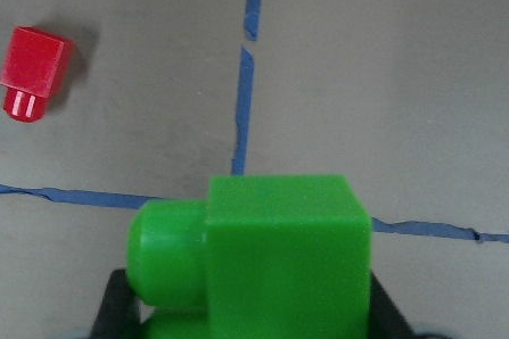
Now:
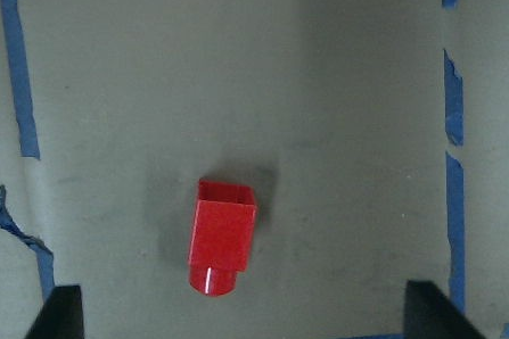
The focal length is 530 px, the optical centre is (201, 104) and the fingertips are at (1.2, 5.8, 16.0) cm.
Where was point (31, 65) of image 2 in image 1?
out of view
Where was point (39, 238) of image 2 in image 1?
out of view
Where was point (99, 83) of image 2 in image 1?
out of view
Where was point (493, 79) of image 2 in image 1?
out of view
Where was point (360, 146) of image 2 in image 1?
[171, 25]
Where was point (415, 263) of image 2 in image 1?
[204, 138]
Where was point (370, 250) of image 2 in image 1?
[168, 119]
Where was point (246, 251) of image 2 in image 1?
[53, 83]
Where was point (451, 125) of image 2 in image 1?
[248, 22]
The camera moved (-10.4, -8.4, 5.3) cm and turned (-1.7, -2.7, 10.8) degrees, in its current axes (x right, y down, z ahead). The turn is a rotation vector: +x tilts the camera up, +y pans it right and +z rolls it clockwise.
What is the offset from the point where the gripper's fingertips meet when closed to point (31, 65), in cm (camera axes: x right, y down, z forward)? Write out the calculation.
Same point in image 1: out of view, so can't triangulate
Depth by eye ~ 28.8 cm
Right of the camera = (x - centre x) * depth / focal length = (31 - 201) * 28.8 / 530 = -9.2 cm
Down from the camera = (y - centre y) * depth / focal length = (65 - 104) * 28.8 / 530 = -2.1 cm
From the fingertips = (right, down, depth) - fingertips = (-9.2, -2.1, 28.8) - (1.2, 5.8, 16.0) = (-10.4, -7.9, 12.8) cm
Between the fingers? no
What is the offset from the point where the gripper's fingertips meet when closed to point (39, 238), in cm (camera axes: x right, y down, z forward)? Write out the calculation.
Same point in image 1: out of view, so can't triangulate
Depth by eye ~ 30.5 cm
Right of the camera = (x - centre x) * depth / focal length = (39 - 201) * 30.5 / 530 = -9.3 cm
Down from the camera = (y - centre y) * depth / focal length = (238 - 104) * 30.5 / 530 = 7.7 cm
From the fingertips = (right, down, depth) - fingertips = (-9.3, 7.7, 30.5) - (1.2, 5.8, 16.0) = (-10.5, 1.9, 14.5) cm
Between the fingers? no
